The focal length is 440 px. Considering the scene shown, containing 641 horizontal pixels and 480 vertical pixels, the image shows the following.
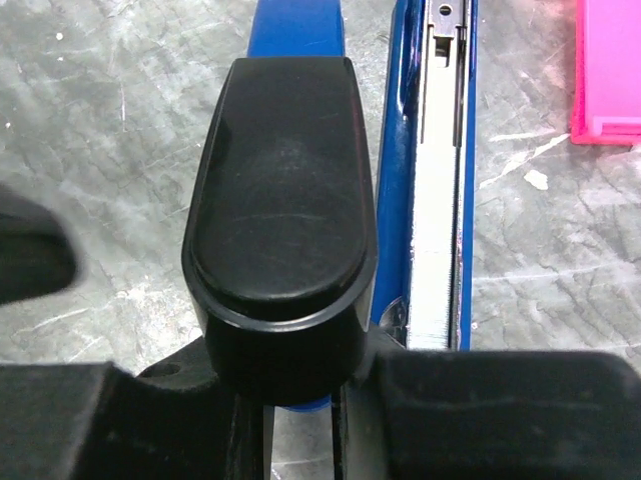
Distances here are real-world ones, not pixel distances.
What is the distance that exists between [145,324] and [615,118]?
0.608 ft

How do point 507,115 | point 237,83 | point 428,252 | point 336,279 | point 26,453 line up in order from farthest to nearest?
point 507,115 → point 428,252 → point 237,83 → point 336,279 → point 26,453

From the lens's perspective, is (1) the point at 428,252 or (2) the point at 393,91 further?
(2) the point at 393,91

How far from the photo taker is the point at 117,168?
17.7cm

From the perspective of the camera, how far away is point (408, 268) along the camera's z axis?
13.8 centimetres

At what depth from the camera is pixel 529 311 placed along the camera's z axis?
0.513ft

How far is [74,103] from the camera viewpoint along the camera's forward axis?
0.183 metres

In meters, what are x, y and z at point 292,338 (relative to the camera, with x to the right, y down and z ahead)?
(-0.003, 0.012, 0.055)

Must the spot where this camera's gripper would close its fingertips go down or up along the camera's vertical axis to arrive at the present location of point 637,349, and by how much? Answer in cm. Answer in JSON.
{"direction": "down", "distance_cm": 2.1}

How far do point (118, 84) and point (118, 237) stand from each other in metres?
0.066

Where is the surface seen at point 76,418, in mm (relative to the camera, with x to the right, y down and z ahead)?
(-18, 13, 31)

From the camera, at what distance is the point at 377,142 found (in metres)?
0.170

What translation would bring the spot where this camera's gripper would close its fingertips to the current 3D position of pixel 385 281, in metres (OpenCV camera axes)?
(0.028, -0.003, 0.005)

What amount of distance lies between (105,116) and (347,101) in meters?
0.144

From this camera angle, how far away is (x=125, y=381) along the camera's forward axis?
0.115 feet

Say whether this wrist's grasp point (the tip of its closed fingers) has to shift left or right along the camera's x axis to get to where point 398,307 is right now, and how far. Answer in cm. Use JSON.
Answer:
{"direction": "right", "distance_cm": 3.1}

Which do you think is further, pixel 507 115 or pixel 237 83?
pixel 507 115

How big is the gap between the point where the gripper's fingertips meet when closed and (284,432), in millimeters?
53

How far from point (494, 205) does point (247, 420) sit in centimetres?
12.9

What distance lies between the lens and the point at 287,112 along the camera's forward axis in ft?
0.243

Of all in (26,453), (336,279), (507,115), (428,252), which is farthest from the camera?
(507,115)

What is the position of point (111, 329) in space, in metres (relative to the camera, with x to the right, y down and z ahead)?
(-0.081, 0.035, 0.167)

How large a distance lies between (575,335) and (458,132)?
84 mm

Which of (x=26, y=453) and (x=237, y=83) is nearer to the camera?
(x=26, y=453)

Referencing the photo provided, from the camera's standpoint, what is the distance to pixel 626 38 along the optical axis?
0.499 ft

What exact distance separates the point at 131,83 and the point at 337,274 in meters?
0.167

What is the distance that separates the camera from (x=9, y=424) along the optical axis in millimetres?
31
